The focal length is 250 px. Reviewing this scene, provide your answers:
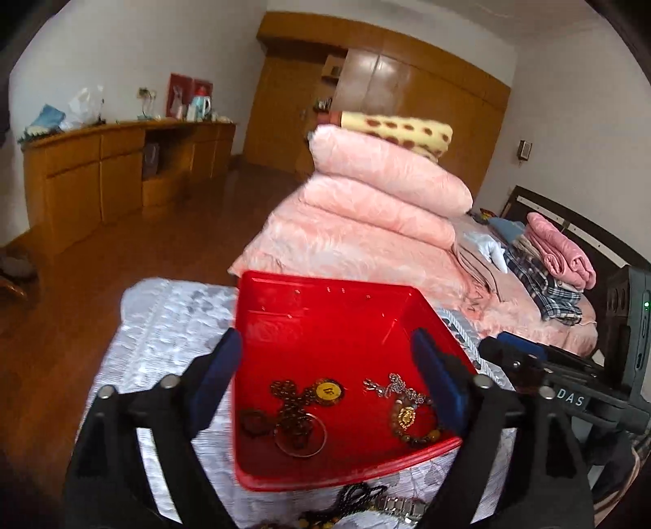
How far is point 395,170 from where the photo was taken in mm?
805

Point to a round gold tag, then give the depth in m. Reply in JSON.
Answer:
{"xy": [329, 392], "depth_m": 0.238}

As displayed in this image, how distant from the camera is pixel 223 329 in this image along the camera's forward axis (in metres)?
0.280

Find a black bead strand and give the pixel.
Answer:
(357, 495)

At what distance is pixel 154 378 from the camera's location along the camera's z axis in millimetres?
190

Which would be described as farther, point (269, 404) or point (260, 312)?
point (260, 312)

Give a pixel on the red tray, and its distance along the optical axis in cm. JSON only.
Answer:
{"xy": [285, 301], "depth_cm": 32.0}

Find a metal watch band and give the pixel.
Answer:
[400,507]

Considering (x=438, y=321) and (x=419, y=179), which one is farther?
(x=419, y=179)

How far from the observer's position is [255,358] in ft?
0.851

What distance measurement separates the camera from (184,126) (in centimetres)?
144.9

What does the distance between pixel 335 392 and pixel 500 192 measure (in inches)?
130.84

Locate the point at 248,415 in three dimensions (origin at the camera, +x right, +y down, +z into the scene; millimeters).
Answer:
(-73, 136, 193)

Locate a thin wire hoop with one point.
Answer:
(300,436)

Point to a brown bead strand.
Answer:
(291,401)

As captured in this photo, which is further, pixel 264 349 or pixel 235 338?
pixel 264 349

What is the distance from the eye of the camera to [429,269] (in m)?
0.781

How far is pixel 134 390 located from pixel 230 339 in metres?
0.183

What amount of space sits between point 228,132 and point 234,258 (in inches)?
69.01

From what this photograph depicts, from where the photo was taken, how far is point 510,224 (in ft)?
5.537

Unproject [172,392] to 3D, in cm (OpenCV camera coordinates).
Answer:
(-5.1, 4.1, 6.4)

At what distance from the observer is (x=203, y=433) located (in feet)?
0.545

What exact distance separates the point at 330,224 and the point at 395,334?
53.7 cm
